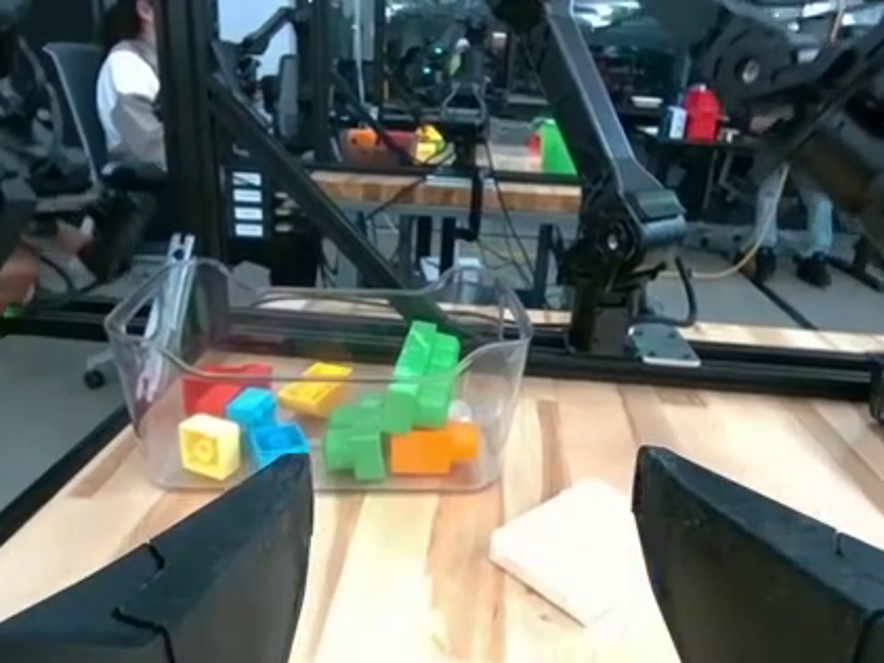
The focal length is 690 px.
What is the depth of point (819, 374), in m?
0.590
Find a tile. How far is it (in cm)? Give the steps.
Location: (582, 550)
Edges: (545, 502), (608, 616)
Apparent span = √((608 − 545)² + (616 − 502)²) = 130 px
True span ≈ 7.3 cm
Distance from the camera = focal length × true span / apparent span = 690 × 7.3 / 130 = 38.7 cm
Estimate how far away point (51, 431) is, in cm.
211.2
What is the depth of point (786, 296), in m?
3.570
